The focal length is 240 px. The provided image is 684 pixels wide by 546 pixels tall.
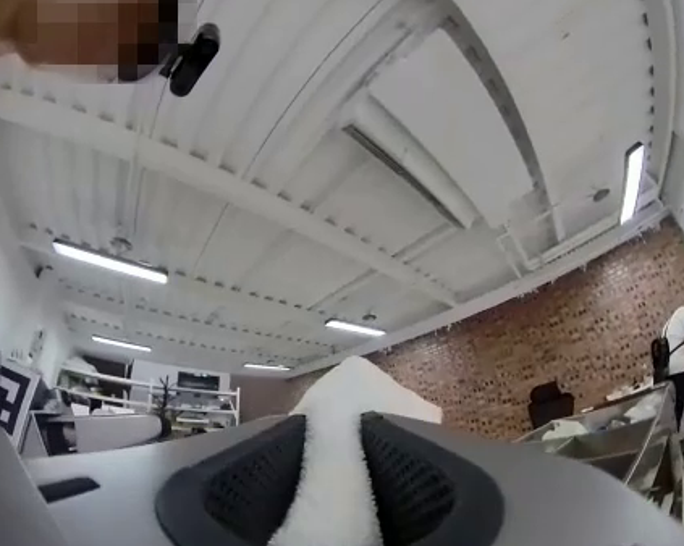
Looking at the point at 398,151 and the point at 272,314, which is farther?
the point at 272,314

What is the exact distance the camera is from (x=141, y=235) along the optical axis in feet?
6.935

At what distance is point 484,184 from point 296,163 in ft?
4.629

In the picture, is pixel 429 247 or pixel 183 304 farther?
pixel 183 304

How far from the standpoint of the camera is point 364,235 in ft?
8.314

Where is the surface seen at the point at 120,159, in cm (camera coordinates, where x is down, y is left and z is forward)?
(-92.6, 173.3, 142.5)

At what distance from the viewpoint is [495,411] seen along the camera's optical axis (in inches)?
115.33

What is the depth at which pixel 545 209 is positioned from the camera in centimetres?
225.4

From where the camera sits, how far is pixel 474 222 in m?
2.428

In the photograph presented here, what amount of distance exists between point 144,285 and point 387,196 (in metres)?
3.317

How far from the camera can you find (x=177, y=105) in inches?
48.56

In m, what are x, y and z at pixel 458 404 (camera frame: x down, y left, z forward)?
(2.084, -1.874, 3.389)

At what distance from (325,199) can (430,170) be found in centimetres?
92.3

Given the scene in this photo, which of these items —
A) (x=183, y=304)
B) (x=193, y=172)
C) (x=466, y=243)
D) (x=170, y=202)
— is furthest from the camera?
(x=183, y=304)

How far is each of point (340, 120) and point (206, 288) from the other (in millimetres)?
2710

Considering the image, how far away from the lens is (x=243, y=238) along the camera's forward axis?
2.390m

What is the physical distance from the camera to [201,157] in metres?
1.584
